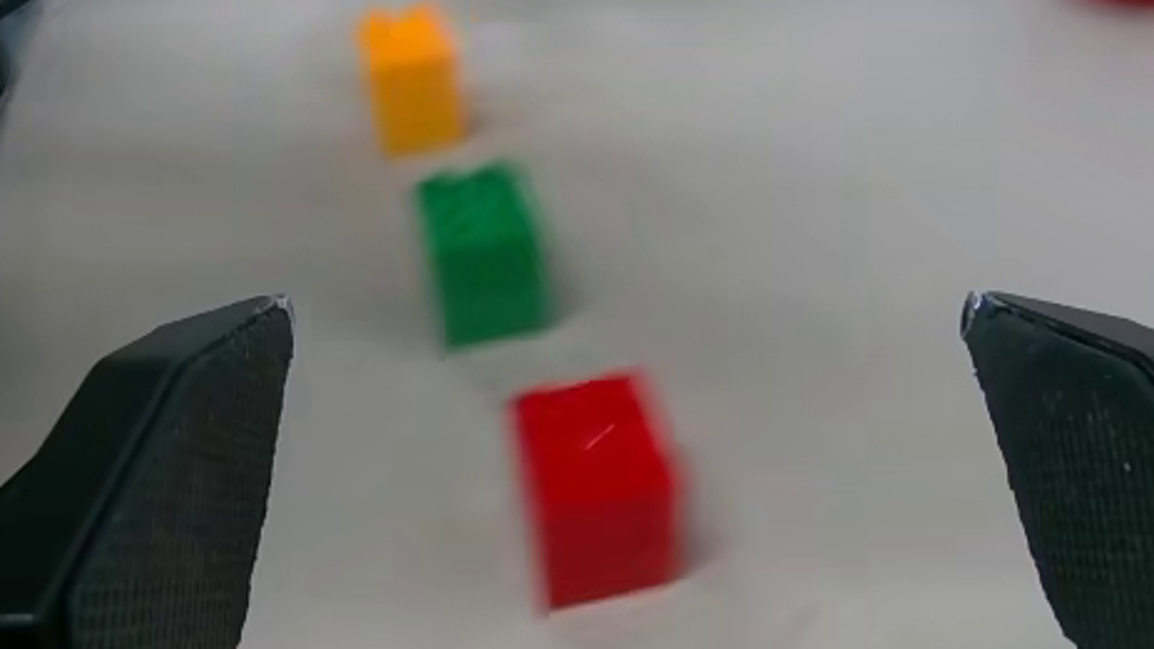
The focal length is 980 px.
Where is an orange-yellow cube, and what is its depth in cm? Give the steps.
Pixel: (409, 48)
Endpoints: (403, 14), (425, 151)
Size in the image = √((425 - 403)² + (151 - 14)²) = 139 px
Physical size ≈ 4.6 cm
Depth = focal length · physical size / size in the image = 980 · 4.6 / 139 = 32.4 cm
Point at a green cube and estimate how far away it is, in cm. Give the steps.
Pixel: (481, 232)
Endpoints: (469, 174), (502, 337)
Size in the image = √((502 - 469)² + (337 - 174)²) = 166 px
Physical size ≈ 4.3 cm
Depth = focal length · physical size / size in the image = 980 · 4.3 / 166 = 25.4 cm
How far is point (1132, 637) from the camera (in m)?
0.07
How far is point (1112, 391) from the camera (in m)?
0.08
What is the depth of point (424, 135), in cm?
31.8
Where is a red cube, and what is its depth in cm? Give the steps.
Pixel: (603, 476)
Endpoints: (584, 383), (621, 591)
Size in the image = √((621 - 584)² + (591 - 383)²) = 211 px
Physical size ≈ 4.2 cm
Depth = focal length · physical size / size in the image = 980 · 4.2 / 211 = 19.5 cm
